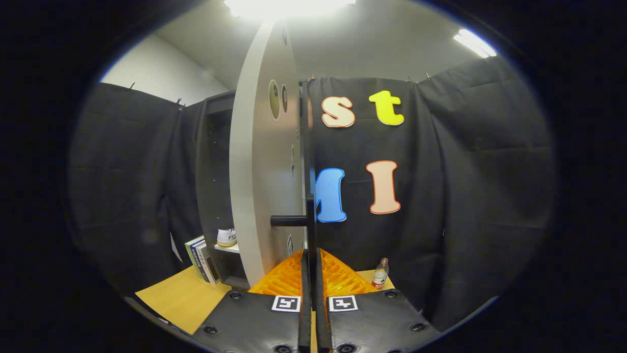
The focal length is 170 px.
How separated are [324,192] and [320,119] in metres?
0.401

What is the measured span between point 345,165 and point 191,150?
2.862 ft

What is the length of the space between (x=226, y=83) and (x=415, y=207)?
2731 millimetres

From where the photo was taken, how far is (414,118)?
0.720 metres

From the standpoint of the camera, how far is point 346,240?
0.727 m

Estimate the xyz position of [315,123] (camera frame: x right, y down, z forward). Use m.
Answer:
(0.007, -0.293, 0.772)

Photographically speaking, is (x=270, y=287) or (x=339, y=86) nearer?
(x=270, y=287)

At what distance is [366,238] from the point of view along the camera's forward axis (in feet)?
2.350

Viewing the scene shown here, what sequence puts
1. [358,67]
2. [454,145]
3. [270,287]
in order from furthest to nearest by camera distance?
1. [358,67]
2. [454,145]
3. [270,287]

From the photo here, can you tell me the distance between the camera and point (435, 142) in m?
0.690

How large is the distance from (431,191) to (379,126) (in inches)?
18.06

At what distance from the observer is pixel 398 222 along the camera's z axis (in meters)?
0.705

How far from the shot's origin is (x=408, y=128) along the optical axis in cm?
72.2

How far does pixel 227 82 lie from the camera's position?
180.7cm

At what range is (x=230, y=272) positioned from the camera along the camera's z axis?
0.496 meters

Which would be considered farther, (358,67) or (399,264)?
(358,67)

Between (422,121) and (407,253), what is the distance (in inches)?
31.52

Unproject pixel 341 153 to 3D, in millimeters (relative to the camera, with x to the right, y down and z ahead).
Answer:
(126, -123, 753)

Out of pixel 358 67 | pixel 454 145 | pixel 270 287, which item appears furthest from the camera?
pixel 358 67

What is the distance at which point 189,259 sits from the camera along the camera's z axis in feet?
2.441

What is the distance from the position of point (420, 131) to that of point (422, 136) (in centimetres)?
3.3

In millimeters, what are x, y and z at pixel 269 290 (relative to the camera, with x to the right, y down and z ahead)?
(-24, 70, 68)

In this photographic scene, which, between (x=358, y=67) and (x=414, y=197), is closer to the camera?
(x=414, y=197)
